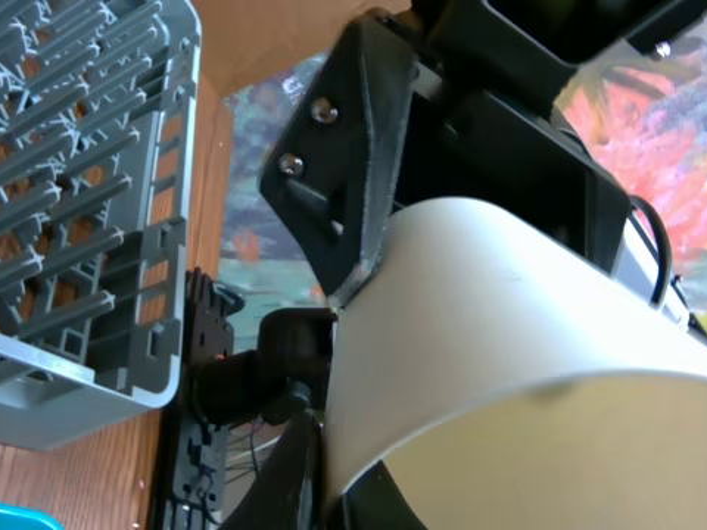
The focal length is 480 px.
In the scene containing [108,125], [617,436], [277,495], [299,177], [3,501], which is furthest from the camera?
[108,125]

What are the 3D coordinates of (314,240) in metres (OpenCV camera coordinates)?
(-0.011, -0.007, 0.132)

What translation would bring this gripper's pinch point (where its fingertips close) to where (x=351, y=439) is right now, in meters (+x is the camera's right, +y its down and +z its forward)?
(0.006, -0.006, -0.019)

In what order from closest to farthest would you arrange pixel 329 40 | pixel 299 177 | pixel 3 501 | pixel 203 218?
1. pixel 299 177
2. pixel 3 501
3. pixel 203 218
4. pixel 329 40

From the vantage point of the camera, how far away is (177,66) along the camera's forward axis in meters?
0.495

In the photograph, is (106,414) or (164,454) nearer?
(106,414)

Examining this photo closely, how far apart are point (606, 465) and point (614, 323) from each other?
6.4 cm

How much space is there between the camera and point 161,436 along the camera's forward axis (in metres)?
0.416

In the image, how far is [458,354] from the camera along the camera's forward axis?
3.06 inches

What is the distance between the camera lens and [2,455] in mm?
285

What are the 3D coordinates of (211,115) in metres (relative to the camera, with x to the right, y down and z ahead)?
(-0.217, -0.227, 0.716)

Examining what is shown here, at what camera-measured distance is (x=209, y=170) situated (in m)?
0.654

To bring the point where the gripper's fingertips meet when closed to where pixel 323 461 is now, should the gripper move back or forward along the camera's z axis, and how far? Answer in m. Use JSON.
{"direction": "back", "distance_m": 0.018}

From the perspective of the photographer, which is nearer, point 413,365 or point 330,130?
point 413,365

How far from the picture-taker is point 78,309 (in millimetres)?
297

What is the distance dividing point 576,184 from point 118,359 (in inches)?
11.92

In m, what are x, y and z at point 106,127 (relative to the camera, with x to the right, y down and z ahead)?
(-0.237, -0.132, 0.443)

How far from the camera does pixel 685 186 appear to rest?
3.948ft

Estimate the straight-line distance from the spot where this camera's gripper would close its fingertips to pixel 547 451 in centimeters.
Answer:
6.7

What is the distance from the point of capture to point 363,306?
0.109 metres

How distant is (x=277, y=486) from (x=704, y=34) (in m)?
1.146

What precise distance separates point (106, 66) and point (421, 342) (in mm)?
521

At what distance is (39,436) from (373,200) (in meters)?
0.295

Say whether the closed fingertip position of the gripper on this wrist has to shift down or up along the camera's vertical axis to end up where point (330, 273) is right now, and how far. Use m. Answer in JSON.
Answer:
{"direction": "up", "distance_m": 0.032}

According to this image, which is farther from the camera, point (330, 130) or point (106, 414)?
point (106, 414)

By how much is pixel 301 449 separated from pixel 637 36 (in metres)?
0.144

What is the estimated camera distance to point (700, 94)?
3.272 ft
